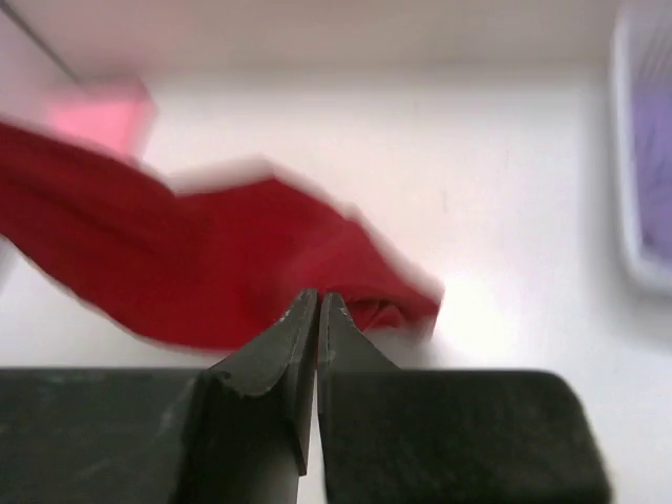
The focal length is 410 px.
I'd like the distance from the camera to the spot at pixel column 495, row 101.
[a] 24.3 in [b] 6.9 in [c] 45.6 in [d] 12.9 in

[a]

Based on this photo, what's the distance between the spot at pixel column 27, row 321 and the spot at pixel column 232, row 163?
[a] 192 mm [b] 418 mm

[b]

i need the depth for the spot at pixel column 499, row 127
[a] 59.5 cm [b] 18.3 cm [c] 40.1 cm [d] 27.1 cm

[a]

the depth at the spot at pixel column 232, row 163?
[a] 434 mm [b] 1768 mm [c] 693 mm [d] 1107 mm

[c]

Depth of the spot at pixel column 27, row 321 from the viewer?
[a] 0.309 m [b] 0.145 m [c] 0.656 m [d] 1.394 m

[c]

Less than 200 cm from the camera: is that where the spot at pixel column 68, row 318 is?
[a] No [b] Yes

[b]

